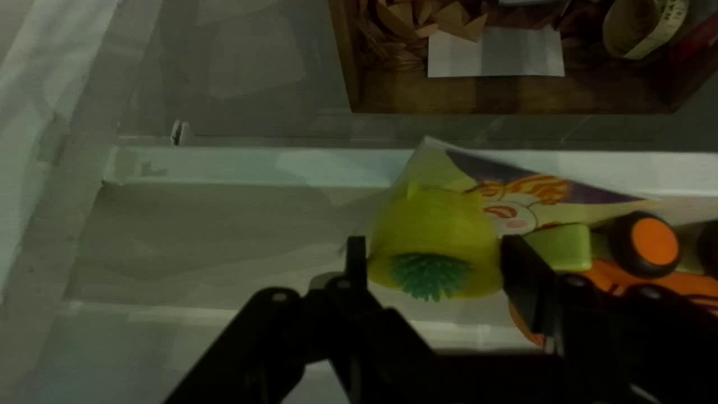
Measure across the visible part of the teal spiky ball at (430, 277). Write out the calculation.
Actual size ≈ 3.0 cm
Edges: (391, 275), (468, 279)
Apparent size = √((468 - 391)² + (279 - 275)²) = 77 px
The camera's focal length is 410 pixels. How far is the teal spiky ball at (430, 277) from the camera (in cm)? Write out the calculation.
Distance from the camera = focal length · actual size / apparent size = 410 · 3.0 / 77 = 16.0 cm
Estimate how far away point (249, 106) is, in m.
0.582
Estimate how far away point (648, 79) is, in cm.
37.6
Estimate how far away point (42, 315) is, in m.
0.161
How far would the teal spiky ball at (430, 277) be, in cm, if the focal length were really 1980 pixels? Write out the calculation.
Distance from the camera = focal length · actual size / apparent size = 1980 · 3.0 / 77 = 77.1 cm
